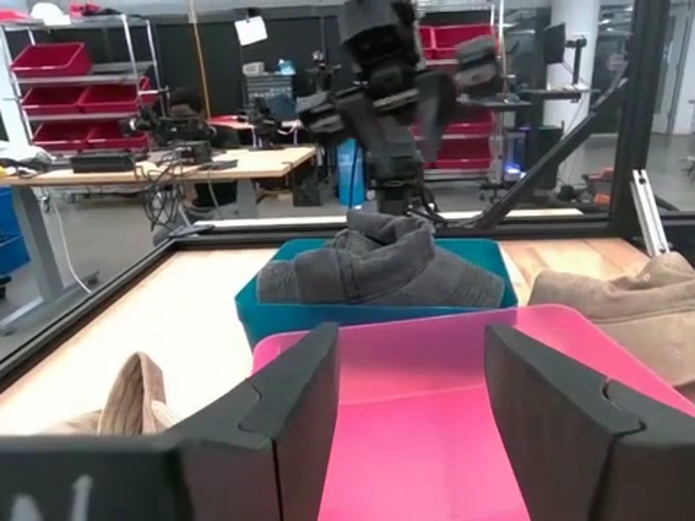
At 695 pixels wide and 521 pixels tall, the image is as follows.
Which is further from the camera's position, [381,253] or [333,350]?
[381,253]

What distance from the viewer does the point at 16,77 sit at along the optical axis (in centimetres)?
464.5

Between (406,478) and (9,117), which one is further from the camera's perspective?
(9,117)

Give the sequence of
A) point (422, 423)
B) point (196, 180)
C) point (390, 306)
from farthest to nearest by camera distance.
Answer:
point (196, 180), point (390, 306), point (422, 423)

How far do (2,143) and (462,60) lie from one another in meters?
3.011

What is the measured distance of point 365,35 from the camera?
1.242 feet

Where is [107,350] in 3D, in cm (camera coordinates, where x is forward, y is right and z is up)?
(51.1, -25.6, -9.7)

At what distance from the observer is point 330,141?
17.95 inches

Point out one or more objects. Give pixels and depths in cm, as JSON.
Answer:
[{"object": "pink tray", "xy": [410, 420], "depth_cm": 36.8}]

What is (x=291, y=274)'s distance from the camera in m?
0.460

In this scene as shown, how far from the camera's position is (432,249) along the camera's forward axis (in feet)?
1.495

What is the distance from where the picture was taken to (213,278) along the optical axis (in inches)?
27.31

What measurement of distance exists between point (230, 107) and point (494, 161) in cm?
277.5

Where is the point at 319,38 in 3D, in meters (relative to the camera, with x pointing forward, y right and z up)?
(4.775, -0.284, 2.254)

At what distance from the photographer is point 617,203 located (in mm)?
722

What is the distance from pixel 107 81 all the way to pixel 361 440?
204.01 inches

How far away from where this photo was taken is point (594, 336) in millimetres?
339

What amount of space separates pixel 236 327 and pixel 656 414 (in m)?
0.511
